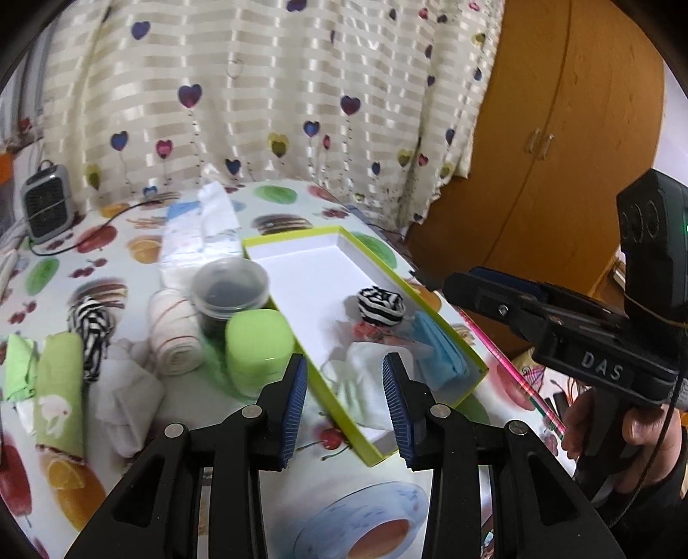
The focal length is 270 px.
how far apart the folded light-blue cloth located at <440, 348> and the fruit-print tablecloth located at <128, 240>
[cm] Answer in a sentence.

Taking depth into account, the folded light-blue cloth located at <440, 348> and the fruit-print tablecloth located at <128, 240> are 44.8 cm apart.

Give the depth of the heart-patterned curtain located at <257, 86> relative to the camera. [cm] Answer in a sentence.

Measured from the camera, the heart-patterned curtain located at <257, 86> is 47.5 cm away.

What distance is there between the white cloth located at <366, 379> and the heart-patterned curtain located at <257, 86>? [cm] Answer in a sentence.

The Euclidean distance from the white cloth located at <366, 379> to the heart-patterned curtain located at <257, 86> measures 67.1 cm.

